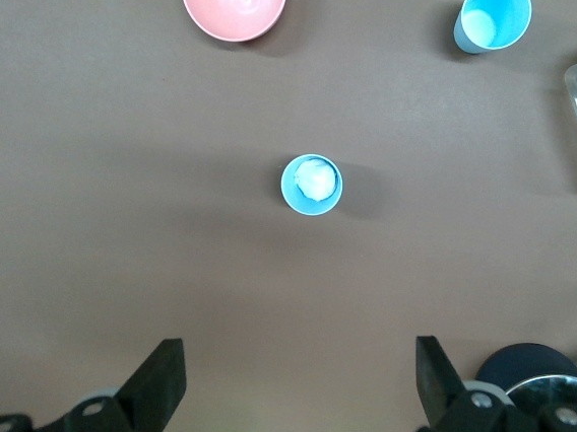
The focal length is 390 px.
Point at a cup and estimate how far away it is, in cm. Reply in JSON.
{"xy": [493, 20], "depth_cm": 51.2}
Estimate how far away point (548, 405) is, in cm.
52.6
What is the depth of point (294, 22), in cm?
54.3
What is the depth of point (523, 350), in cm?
57.9
